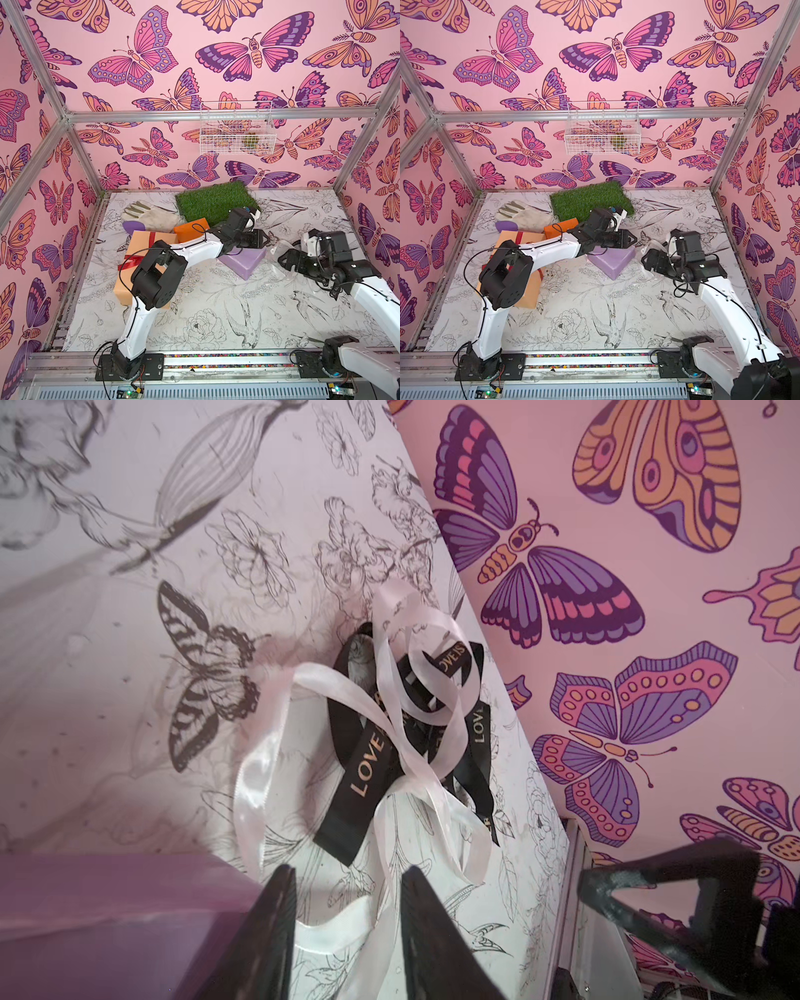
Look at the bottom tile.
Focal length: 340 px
Measure the sideways offset of the black lettered ribbon at column 364, row 774 from the jaws. Answer in m. Return JSON. Use signs: + is right. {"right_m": 0.008}
Measure the sideways offset of the pale ribbon at column 259, row 763 from the jaws. Answer in m. Return JSON. Count right as positive. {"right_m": -0.050}
Approach-axis distance from fingertips to the pale ribbon at column 259, row 763, please. Answer in m. Return JSON. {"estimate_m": 0.084}
Along the approach vector, what's the offset from the TCP to the black lettered ribbon at column 364, row 774? Answer in m. Return JSON. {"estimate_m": 0.102}
